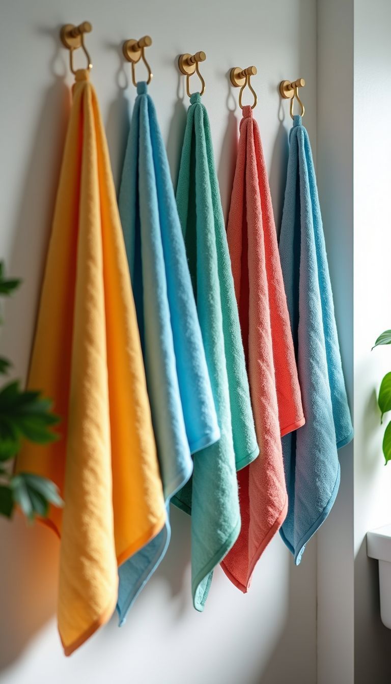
[INFO] the light blue towel at (162,324) length estimate: 64 cm
[INFO] sensor-to-red towel at (259,352) distance: 129 cm
[INFO] the yellow towel at (91,386) observed depth: 106 cm
[INFO] the red towel at (259,352) longest dimension: 66 cm
[INFO] 3D distance between the light blue towel at (162,324) and the yellow towel at (91,386): 13 cm
